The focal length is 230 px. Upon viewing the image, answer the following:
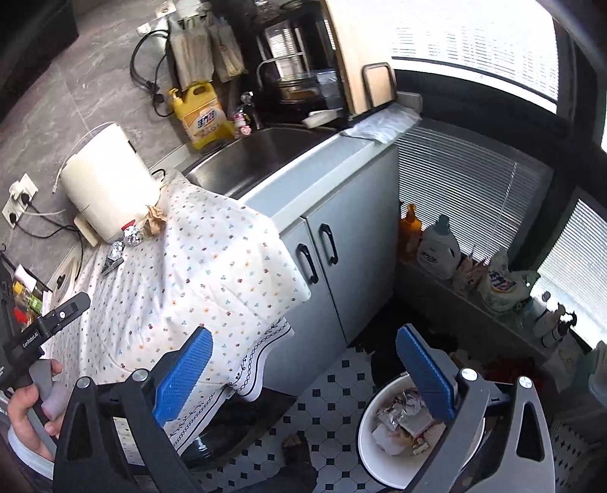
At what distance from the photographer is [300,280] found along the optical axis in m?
0.399

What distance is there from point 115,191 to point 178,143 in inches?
13.74

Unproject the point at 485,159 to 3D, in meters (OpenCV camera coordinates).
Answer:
(0.486, -0.269, 0.435)

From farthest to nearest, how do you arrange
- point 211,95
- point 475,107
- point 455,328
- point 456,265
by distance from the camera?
point 455,328, point 456,265, point 211,95, point 475,107

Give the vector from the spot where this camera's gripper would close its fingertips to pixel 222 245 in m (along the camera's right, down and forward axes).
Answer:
(-0.115, -0.057, 0.188)

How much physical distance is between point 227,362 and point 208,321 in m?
0.102

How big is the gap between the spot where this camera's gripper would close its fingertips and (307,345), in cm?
59.1

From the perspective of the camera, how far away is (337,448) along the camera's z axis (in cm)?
77.3

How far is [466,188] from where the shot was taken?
21.66 inches

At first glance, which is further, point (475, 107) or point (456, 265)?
point (456, 265)

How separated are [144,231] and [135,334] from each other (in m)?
0.219

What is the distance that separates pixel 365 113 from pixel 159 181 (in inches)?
21.90

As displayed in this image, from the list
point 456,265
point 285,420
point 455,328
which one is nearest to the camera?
point 456,265

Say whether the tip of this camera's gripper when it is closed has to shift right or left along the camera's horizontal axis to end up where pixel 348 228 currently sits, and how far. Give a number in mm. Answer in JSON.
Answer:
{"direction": "right", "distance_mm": 100}

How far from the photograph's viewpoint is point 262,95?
551mm

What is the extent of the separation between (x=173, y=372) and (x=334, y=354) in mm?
951

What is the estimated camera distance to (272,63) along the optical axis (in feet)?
1.737

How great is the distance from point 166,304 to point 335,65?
1.675ft

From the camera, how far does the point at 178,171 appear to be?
578 millimetres

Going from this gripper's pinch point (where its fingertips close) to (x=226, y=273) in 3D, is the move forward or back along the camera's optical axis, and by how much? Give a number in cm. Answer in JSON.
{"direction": "forward", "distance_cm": 18.0}

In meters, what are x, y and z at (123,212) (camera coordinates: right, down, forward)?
(-0.424, -0.113, 0.422)

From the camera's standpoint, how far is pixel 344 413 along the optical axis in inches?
34.40

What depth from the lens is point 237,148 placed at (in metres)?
0.635

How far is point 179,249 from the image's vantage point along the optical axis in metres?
0.336

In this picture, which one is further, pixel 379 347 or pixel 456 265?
pixel 379 347

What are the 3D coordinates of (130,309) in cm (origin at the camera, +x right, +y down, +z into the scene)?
(-27.9, 8.0, 29.4)

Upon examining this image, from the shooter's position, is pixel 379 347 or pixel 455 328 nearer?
pixel 455 328
